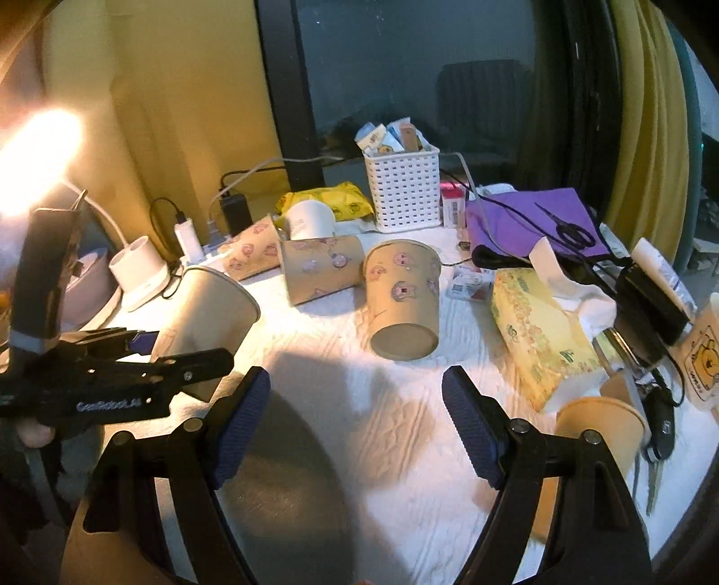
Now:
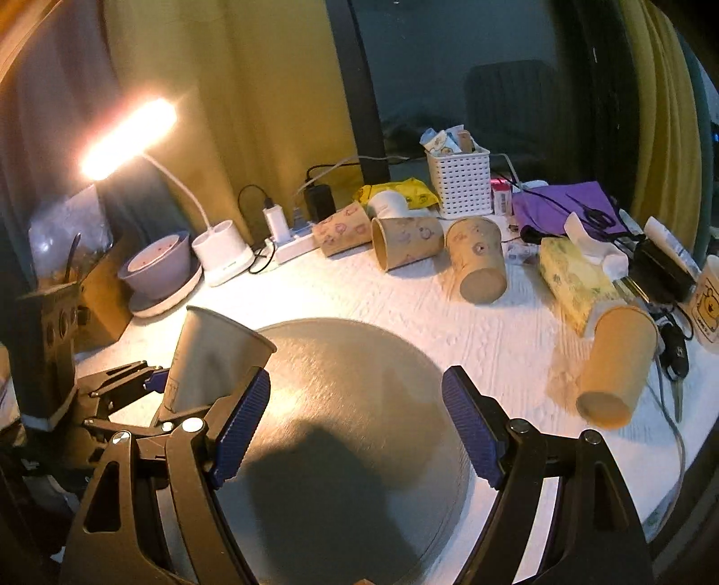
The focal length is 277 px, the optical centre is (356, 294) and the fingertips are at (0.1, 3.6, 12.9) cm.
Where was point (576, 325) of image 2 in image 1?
[533, 398]
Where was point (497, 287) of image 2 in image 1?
[425, 342]
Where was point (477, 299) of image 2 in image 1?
[398, 355]
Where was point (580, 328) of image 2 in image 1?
[538, 403]
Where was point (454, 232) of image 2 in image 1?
[373, 262]
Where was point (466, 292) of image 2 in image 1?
[381, 348]
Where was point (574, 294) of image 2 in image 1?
[534, 359]
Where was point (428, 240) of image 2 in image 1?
[344, 269]
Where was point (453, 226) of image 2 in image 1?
[372, 253]
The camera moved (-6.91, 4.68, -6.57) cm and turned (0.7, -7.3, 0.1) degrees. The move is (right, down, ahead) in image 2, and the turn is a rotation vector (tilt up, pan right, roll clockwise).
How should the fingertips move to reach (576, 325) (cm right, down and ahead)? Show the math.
In image 1: (533, 398)
Lens distortion: too large to triangulate
Depth by eye ≈ 21.0 cm
Right of the camera ≈ 22.0 cm
Down from the camera ≈ 3.1 cm
Offset = (right, down, depth) − fingertips = (22.0, 3.1, 21.0) − (0.1, 3.6, 12.9) = (21.9, -0.5, 8.1) cm
Would the fingertips close on that exact spot? no
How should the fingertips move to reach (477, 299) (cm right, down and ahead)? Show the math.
In image 1: (398, 355)
Lens distortion: small
With the camera's turn undone = (398, 355) rotated by (-0.7, 7.3, -0.1) degrees = (435, 360)
Disparity in y = 360 − 299 = 61 px
Pixels from centre = 360 − 294 = 66 px
Depth = (focal length × move down − pixels from centre × move ahead) ÷ disparity = (277 × 4.68 − 66 × (-6.57)) ÷ 61 = (1296.36 − (-433.62)) ÷ 61 = 1729.98 ÷ 61 = 28.4 cm
Right of the camera ≈ 13.3 cm
Down from the camera ≈ 0.5 cm
Offset = (right, down, depth) − fingertips = (13.3, 0.5, 28.4) − (0.1, 3.6, 12.9) = (13.2, -3.1, 15.5) cm
Would the fingertips close on that exact spot? no
